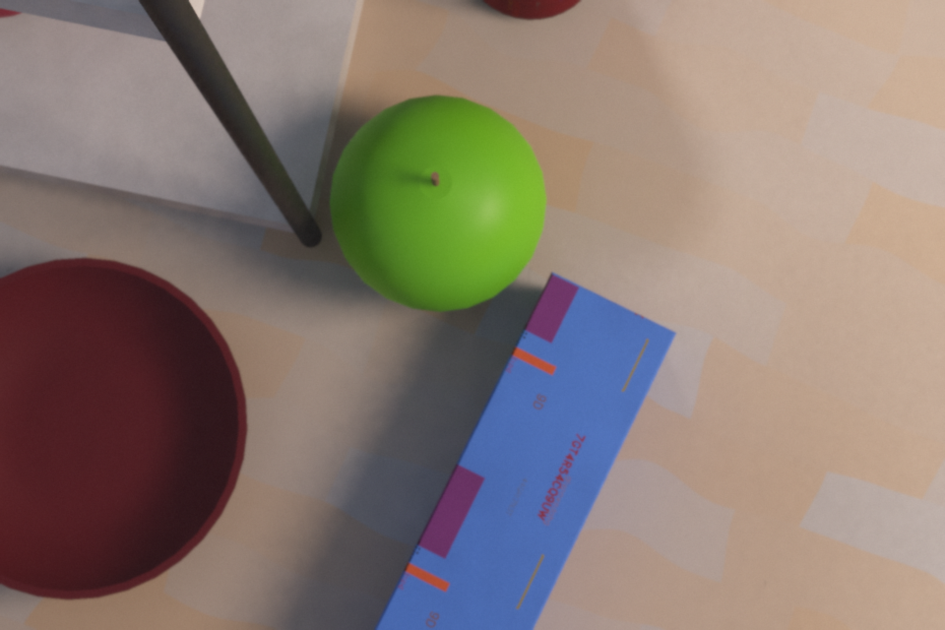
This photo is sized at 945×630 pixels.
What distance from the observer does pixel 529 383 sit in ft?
1.65

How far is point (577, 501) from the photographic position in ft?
1.64

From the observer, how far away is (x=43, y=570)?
0.52 m

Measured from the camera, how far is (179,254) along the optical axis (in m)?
0.55

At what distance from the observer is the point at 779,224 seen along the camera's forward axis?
55.0cm

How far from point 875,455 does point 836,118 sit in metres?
0.12

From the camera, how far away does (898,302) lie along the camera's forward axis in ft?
1.79

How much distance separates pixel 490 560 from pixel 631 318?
0.309 feet

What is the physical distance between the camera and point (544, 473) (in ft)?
1.64

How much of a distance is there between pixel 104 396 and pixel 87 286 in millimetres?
40

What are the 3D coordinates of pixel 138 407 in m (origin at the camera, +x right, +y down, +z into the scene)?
(-0.120, 0.033, 0.538)

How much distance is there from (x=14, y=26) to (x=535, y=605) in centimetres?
27.9

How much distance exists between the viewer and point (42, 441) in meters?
0.54

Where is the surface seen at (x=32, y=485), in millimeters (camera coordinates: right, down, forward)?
(-157, 61, 535)

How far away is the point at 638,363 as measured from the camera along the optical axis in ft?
1.66

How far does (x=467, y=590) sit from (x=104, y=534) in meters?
0.13

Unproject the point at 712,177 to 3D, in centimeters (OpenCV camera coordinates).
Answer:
(8.9, -5.1, 55.2)

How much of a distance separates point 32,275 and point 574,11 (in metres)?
0.22
